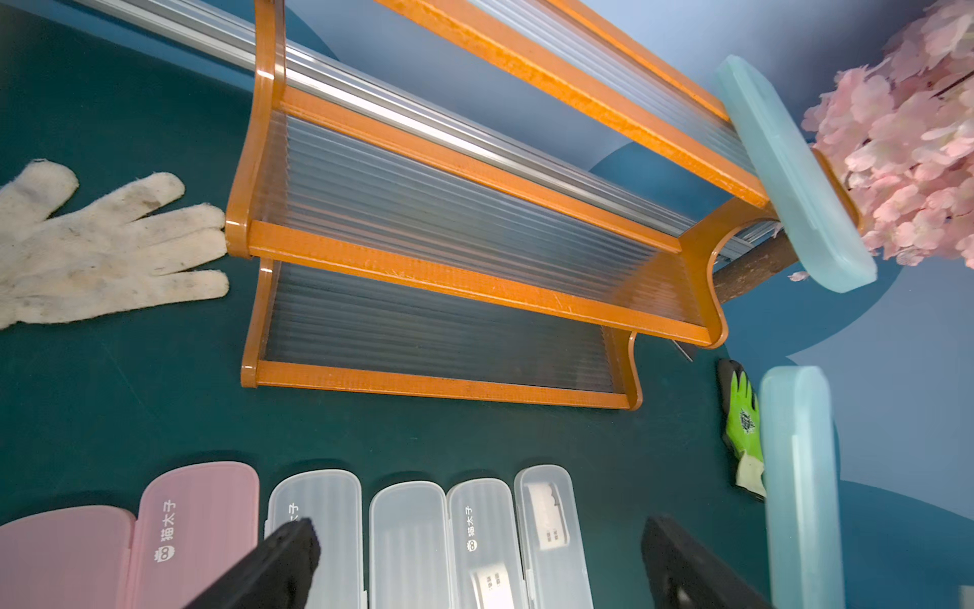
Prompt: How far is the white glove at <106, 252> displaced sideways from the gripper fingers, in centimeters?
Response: The left/right displacement of the white glove at <106, 252> relative to the tool tip is 32.2 centimeters to the left.

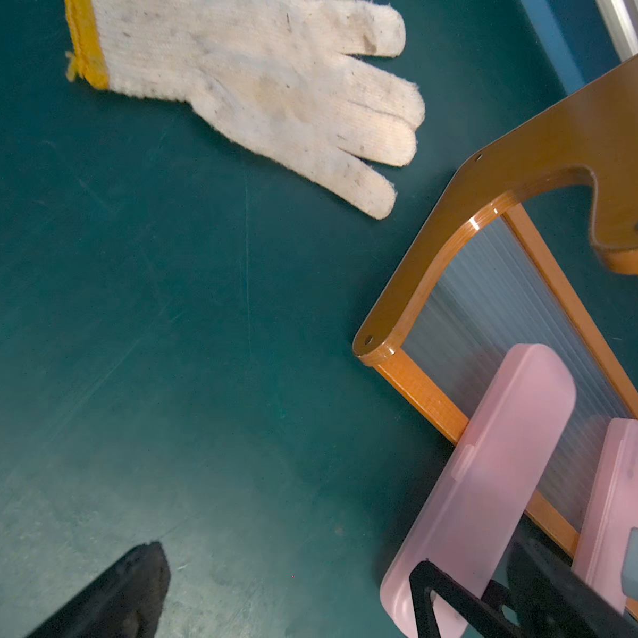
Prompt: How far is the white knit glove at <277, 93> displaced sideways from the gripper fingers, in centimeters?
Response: The left/right displacement of the white knit glove at <277, 93> relative to the tool tip is 3.5 centimeters to the left.

